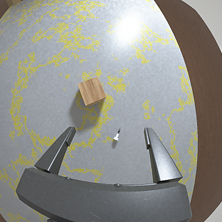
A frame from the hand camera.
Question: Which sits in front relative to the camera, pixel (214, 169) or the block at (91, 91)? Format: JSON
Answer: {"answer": "block at (91, 91)"}

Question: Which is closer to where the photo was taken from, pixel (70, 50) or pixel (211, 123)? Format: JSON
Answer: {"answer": "pixel (70, 50)"}

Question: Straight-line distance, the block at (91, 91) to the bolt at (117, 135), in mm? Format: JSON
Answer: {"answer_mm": 99}

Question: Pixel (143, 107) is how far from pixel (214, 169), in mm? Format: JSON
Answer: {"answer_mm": 2628}

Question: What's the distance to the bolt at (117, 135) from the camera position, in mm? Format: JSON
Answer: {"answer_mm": 212}

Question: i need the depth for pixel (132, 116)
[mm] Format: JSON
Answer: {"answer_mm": 229}

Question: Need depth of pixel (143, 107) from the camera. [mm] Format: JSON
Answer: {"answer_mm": 237}

